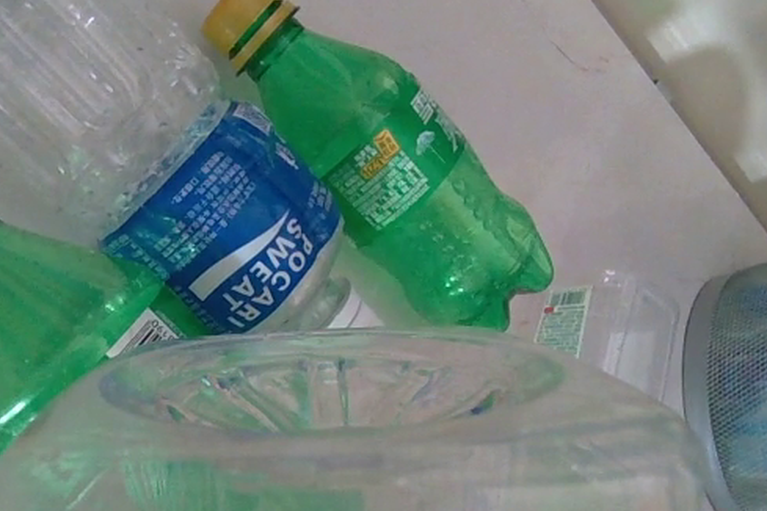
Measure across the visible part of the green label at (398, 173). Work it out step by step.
Real size ≈ 2.8 cm
Edge pixels: (366, 144), (425, 198)
Size in pixels = √((425 − 366)² + (198 − 144)²) = 80 px
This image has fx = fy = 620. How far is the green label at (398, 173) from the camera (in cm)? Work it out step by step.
Distance from the camera = focal length × real size ÷ size in pixels = 620 × 2.8 ÷ 80 = 21.7 cm
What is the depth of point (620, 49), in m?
0.44
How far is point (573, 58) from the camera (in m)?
0.40
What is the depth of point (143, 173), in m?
0.17
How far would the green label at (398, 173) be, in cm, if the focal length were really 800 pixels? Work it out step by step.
Distance from the camera = focal length × real size ÷ size in pixels = 800 × 2.8 ÷ 80 = 28.0 cm
